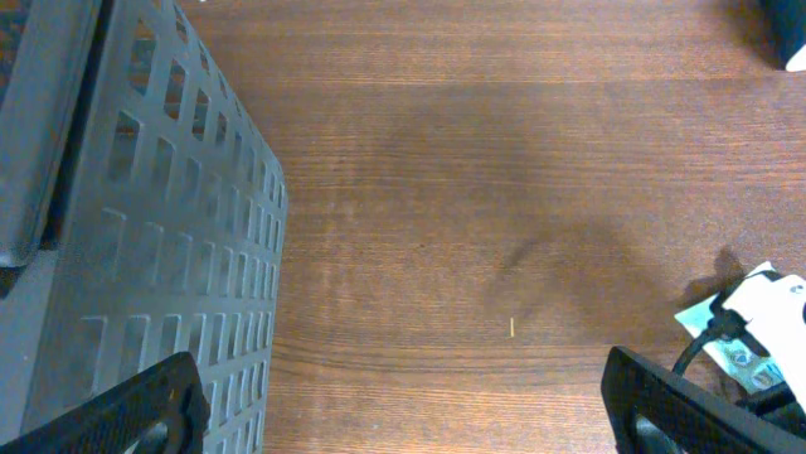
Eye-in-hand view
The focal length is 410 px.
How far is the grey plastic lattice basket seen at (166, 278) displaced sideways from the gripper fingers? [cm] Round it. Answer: 10 centimeters left
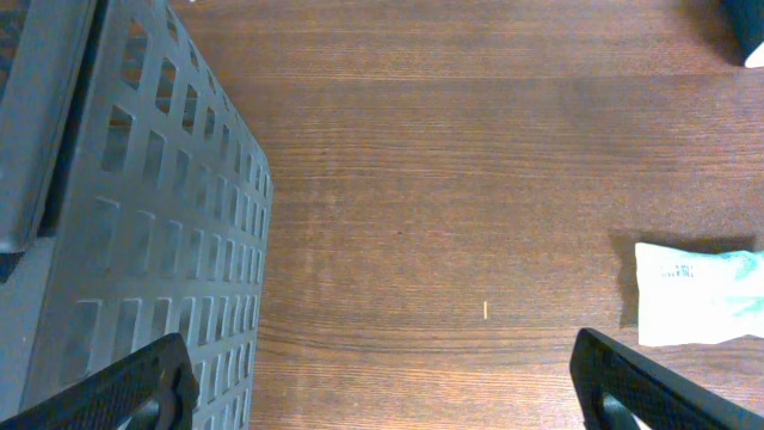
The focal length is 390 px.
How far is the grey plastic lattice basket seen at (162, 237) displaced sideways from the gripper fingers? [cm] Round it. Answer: 10 centimeters left
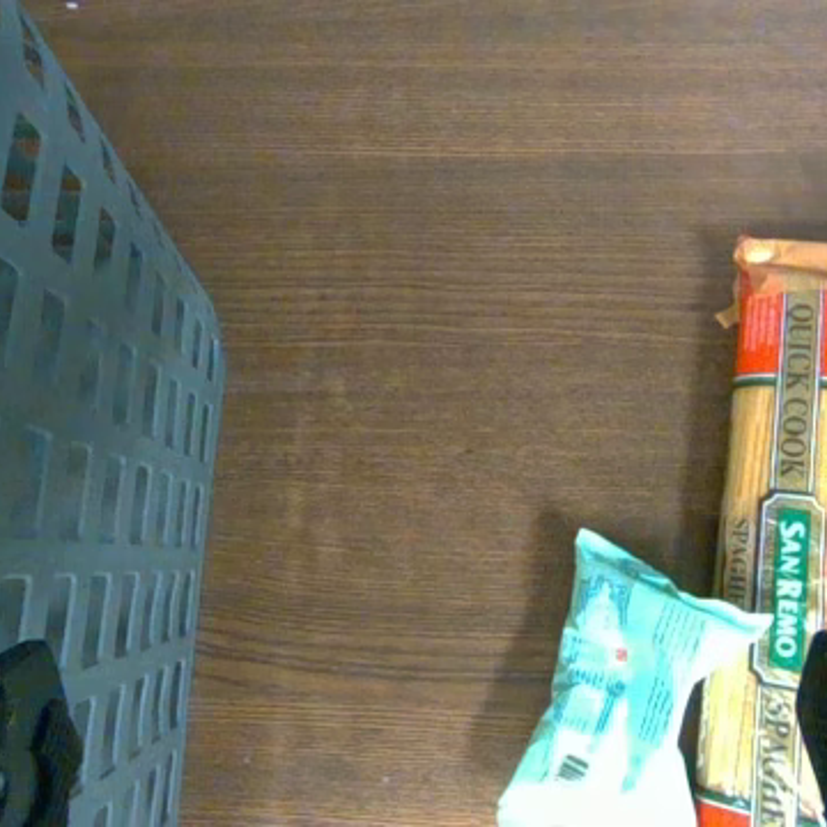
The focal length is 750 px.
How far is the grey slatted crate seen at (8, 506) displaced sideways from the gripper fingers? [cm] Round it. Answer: 10 centimeters left
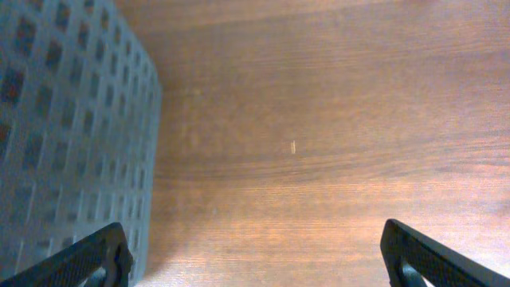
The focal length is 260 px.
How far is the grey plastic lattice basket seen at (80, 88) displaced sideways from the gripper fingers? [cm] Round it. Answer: 15 centimeters left
